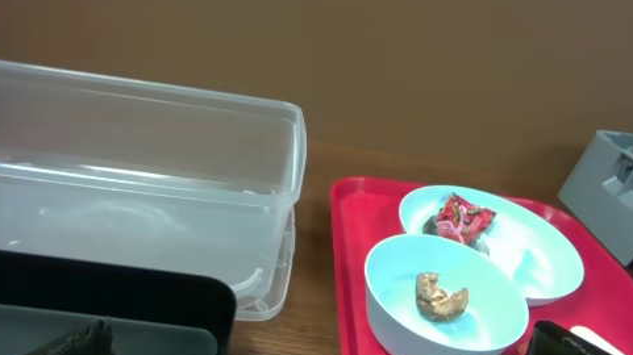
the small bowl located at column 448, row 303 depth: 32.3 centimeters.
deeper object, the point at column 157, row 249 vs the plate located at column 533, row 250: The plate located at column 533, row 250.
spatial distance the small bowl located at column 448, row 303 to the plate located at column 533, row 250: 17.3 centimeters.
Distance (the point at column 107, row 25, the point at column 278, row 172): 31.9 centimeters.
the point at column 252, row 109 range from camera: 41.7 centimeters.
